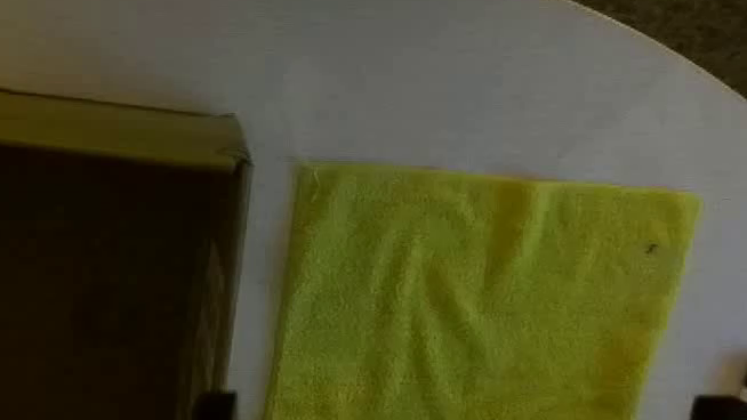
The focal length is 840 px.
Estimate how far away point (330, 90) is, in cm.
59.7
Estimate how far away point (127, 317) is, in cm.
62.3
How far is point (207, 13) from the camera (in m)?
0.57
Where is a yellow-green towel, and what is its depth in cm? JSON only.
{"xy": [481, 287], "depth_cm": 64.7}
